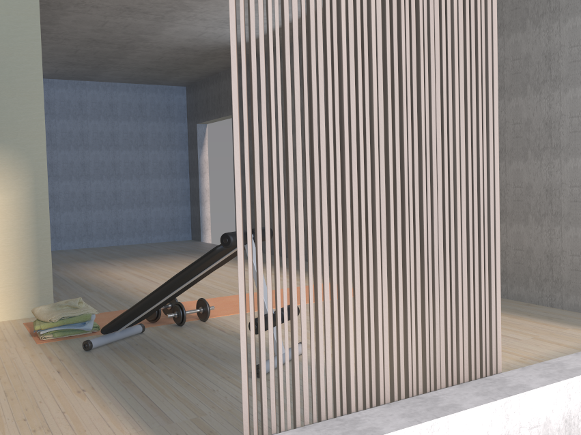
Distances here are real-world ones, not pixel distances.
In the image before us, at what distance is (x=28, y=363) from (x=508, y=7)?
4283mm

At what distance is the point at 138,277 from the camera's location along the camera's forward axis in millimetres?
6667

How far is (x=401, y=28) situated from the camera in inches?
79.8

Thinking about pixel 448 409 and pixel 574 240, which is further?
pixel 574 240

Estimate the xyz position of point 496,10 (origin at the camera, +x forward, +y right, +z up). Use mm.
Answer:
(2253, 769, 775)

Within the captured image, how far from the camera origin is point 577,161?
4330 millimetres

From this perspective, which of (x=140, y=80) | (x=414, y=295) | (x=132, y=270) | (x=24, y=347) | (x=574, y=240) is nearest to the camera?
(x=414, y=295)

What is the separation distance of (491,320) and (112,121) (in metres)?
8.99

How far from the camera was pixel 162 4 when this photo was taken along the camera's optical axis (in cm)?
585

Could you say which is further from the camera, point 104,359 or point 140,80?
point 140,80

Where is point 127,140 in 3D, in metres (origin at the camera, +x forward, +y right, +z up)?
(10.35, -2.79, 1.32)

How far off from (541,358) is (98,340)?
2.62 m

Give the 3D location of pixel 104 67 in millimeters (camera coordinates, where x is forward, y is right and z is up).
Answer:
(8851, -2733, 2208)

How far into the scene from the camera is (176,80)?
10.2 m

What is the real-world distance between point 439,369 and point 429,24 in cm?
122

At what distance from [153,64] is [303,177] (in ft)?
9.87

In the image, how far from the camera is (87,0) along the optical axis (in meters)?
5.66

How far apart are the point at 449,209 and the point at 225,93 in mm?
7633

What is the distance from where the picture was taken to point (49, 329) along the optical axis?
13.3ft

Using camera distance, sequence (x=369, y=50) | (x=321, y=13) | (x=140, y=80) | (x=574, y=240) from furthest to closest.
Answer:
(x=140, y=80)
(x=574, y=240)
(x=369, y=50)
(x=321, y=13)

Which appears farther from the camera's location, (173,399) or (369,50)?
(173,399)

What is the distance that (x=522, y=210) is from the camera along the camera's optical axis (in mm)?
4759

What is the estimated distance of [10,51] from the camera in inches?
182
